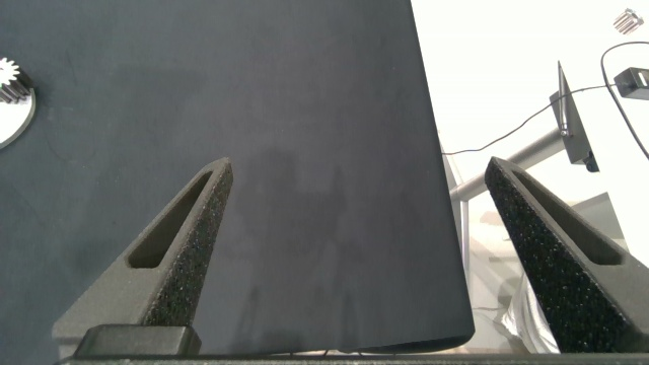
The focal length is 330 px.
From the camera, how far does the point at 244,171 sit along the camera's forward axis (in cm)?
40.8

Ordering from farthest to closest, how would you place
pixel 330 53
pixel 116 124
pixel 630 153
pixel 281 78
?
pixel 630 153 → pixel 330 53 → pixel 281 78 → pixel 116 124

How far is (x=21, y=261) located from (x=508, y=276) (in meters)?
1.416

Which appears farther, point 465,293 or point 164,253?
point 465,293

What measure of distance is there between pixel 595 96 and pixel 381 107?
0.468 meters

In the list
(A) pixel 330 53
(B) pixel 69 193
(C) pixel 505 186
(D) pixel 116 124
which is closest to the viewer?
(C) pixel 505 186

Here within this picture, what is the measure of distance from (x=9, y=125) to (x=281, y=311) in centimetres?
36.8

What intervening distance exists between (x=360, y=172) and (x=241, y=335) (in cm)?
23.8

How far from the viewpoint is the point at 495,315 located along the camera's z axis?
1.196 metres

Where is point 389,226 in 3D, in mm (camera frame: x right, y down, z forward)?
(77, 56, 420)

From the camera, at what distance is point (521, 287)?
0.955 m

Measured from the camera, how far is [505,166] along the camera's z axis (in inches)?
4.50

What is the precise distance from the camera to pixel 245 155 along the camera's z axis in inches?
16.39

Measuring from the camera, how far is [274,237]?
0.386 meters

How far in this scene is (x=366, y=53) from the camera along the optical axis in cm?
51.5

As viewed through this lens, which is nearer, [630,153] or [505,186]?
[505,186]

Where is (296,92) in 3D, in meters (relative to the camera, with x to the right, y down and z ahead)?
(-0.046, -0.127, 0.464)

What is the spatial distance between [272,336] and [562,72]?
29.35 inches

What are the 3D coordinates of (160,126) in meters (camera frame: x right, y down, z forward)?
(-0.209, -0.071, 0.407)

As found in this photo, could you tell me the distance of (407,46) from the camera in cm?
53.7

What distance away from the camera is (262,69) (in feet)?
1.532

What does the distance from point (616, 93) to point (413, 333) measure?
630 mm

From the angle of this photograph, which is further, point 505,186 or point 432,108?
point 432,108
